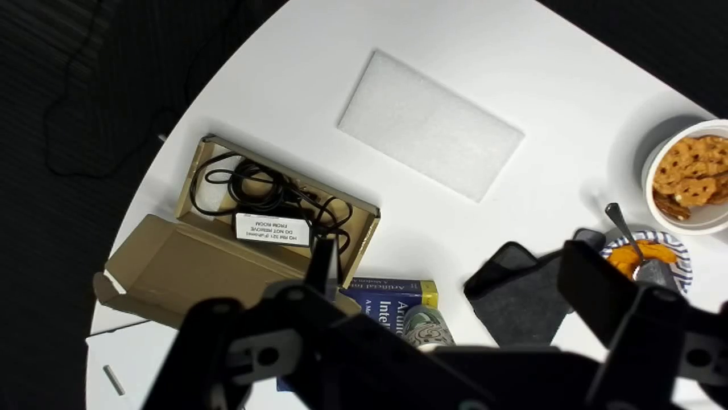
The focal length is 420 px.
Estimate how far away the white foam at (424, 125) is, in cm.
59.3
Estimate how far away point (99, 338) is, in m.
0.692
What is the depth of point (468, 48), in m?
0.548
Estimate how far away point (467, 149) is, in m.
0.590
